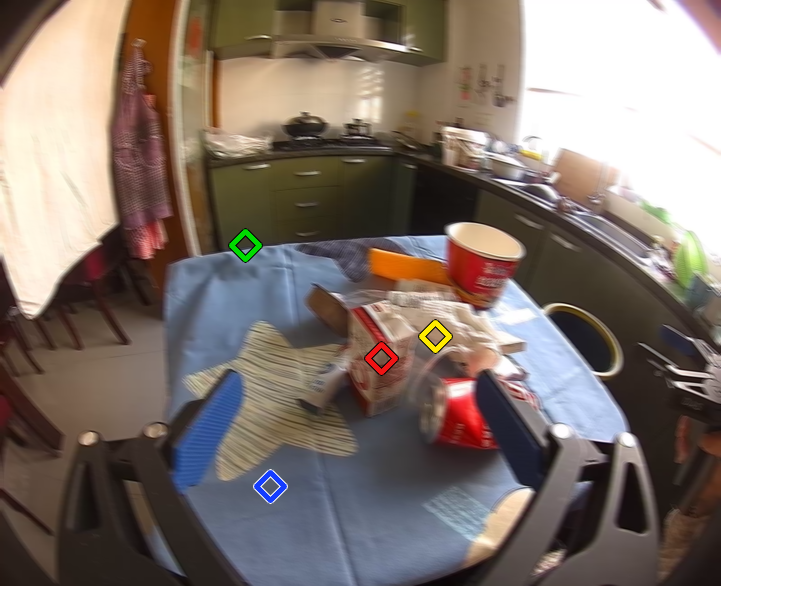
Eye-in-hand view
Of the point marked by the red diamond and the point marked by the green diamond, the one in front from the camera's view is the point marked by the red diamond.
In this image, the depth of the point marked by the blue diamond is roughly 203 mm.
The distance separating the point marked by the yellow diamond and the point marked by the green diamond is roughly 1836 mm.
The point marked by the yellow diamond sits 295 mm from the camera.
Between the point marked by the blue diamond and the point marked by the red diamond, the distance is 162 mm.
